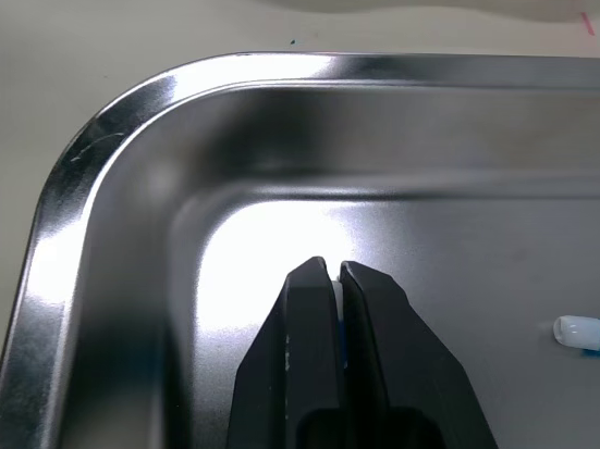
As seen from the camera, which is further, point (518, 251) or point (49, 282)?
point (518, 251)

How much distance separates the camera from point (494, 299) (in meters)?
0.117

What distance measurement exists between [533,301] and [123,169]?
0.368 feet

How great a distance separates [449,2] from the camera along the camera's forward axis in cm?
14.9

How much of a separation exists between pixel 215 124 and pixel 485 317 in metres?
0.087

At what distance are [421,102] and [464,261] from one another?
0.154 ft

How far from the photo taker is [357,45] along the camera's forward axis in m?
0.156

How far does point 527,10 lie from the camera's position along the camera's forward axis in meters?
0.152

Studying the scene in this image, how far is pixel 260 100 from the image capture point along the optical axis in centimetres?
10.0

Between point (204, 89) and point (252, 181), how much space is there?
0.089ft

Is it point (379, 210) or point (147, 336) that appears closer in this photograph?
point (147, 336)

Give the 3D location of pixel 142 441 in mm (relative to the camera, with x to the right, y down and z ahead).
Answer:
(-33, 46, 87)

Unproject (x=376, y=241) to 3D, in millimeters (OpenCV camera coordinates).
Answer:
(21, 5, 116)

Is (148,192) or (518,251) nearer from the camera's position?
(148,192)

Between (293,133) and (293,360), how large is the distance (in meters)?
0.061

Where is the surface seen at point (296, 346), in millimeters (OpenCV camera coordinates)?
(-1, 19, 65)

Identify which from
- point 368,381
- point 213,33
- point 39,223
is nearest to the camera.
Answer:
point 368,381

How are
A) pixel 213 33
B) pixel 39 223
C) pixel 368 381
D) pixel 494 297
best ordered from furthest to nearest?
pixel 213 33 → pixel 494 297 → pixel 39 223 → pixel 368 381

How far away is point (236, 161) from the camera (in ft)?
0.361

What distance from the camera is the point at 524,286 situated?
0.390 ft

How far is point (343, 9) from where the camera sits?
14.7cm

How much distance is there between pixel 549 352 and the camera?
0.111 meters

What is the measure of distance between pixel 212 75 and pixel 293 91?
19 millimetres
